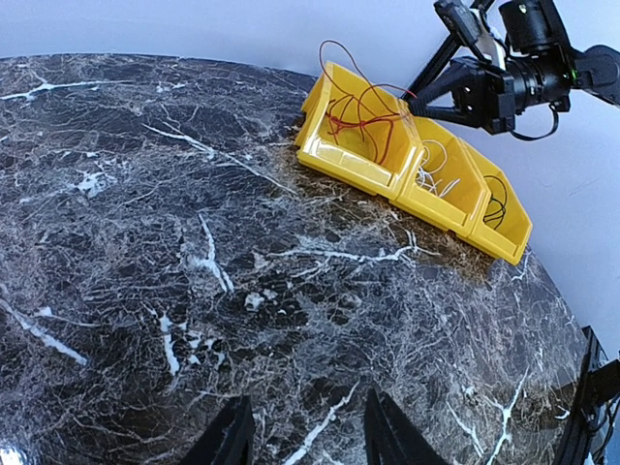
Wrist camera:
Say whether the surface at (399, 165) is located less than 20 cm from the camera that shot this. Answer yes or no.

no

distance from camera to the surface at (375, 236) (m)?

around 0.345 m

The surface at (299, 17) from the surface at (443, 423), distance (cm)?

around 59.4 cm

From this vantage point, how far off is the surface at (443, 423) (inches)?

around 9.2 in

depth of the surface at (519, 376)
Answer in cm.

around 31.6 cm

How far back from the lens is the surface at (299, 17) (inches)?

around 18.9 in

